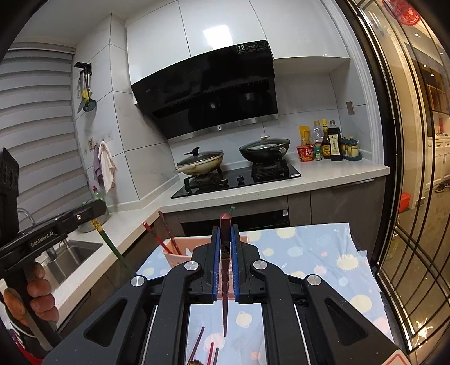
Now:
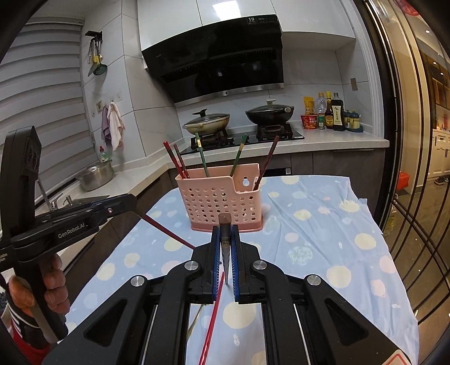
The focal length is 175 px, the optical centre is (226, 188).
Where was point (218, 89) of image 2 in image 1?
[212, 124]
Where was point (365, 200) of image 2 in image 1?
[364, 252]
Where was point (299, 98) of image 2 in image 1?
[295, 128]
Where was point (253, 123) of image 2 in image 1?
[248, 160]
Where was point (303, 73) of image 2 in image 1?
[298, 100]
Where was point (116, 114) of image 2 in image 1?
[107, 154]
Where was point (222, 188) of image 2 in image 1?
hidden
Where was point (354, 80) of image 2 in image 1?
[350, 104]
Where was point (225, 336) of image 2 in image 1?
out of view
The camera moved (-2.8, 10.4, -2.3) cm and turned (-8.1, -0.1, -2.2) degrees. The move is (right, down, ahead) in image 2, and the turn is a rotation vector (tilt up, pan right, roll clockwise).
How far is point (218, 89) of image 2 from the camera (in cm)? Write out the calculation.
Match in image 1: (212, 124)
Lens distortion: too large to triangulate
Depth ≈ 117.9 cm
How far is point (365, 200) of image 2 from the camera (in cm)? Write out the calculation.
Match in image 1: (364, 252)
Lens distortion: too large to triangulate
Depth ≈ 38.0 cm
